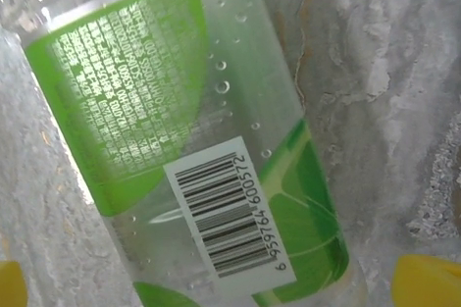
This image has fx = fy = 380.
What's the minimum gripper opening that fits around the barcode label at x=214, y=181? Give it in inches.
0.7 inches

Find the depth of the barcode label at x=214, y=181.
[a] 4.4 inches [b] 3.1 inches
[b]

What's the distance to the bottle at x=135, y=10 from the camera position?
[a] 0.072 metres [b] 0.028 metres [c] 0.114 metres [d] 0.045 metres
[a]

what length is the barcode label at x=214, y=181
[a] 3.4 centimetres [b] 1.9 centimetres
[a]

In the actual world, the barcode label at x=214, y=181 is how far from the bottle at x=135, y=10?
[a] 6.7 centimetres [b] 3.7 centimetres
[b]

